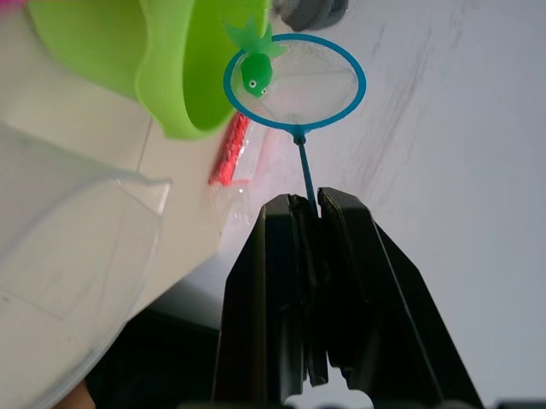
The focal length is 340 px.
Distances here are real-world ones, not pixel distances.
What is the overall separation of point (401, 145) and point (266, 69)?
0.570m

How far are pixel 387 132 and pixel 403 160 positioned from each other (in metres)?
0.067

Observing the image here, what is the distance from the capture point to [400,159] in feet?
2.256

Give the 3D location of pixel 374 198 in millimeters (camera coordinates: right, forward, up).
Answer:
(218, 715, 6)

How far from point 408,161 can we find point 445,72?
0.593ft

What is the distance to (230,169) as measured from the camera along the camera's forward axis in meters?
0.594

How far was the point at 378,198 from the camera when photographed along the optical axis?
713mm

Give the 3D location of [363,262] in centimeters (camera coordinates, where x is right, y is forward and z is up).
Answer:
(1.7, 6.1, -1.1)

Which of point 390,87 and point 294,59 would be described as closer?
point 294,59

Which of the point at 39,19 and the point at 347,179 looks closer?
the point at 39,19

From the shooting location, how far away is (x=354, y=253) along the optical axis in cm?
6.3

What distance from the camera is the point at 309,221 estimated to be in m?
0.077

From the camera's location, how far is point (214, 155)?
0.527 meters

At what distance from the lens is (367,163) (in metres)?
0.708

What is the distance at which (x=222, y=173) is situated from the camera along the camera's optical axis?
1.891 feet

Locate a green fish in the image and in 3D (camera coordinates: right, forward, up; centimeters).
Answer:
(254,67), at (-1.0, 18.2, 7.3)

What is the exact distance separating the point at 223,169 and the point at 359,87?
16.29 inches

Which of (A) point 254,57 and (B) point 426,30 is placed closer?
(A) point 254,57
